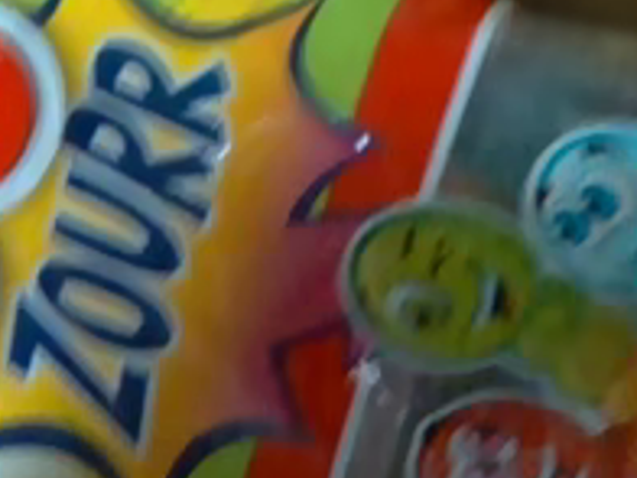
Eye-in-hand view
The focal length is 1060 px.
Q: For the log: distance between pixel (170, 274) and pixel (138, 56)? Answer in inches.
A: 0.9
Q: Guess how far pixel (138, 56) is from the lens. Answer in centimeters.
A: 11.0
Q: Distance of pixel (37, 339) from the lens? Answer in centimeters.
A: 10.7
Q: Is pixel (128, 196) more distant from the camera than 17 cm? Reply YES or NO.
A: NO
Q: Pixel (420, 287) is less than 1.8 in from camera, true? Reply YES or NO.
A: NO
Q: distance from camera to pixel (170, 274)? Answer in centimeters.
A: 10.6
